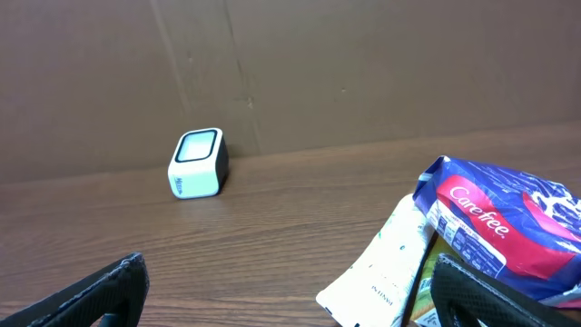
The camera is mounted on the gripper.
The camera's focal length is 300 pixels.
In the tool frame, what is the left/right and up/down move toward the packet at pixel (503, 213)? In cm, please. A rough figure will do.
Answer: Go 15 cm to the right and 5 cm down.
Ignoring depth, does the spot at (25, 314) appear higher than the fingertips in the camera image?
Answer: No.
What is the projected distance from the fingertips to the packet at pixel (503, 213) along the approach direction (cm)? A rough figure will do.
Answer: About 10 cm, forward only.
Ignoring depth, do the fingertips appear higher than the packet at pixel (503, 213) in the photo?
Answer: No.
